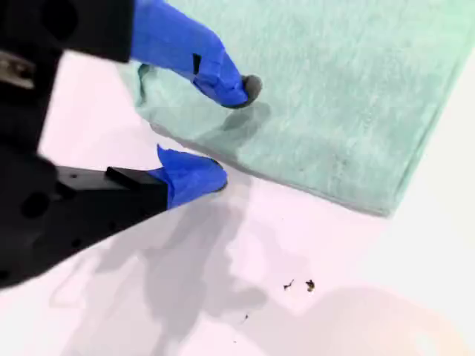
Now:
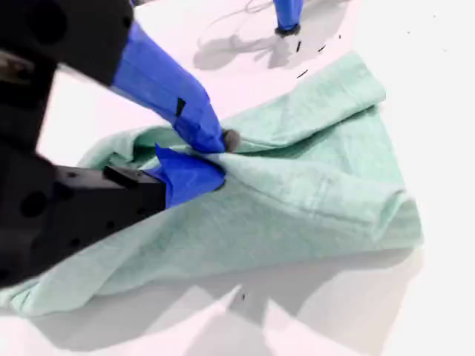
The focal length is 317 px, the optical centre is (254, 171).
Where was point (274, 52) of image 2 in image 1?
out of view
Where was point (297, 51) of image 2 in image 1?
out of view
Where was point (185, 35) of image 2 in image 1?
out of view
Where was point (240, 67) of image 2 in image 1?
out of view
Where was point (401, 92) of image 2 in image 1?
out of view
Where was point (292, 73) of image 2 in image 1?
out of view
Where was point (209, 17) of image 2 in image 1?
out of view
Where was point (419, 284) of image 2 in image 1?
out of view
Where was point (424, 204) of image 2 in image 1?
out of view
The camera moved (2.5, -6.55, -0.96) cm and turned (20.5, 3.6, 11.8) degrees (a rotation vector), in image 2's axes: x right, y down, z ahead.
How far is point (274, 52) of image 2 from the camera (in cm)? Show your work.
In image 1: out of view, so can't triangulate
Estimated depth ≈ 26.2 cm
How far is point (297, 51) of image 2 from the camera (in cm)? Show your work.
In image 1: out of view, so can't triangulate
Estimated depth ≈ 25.0 cm
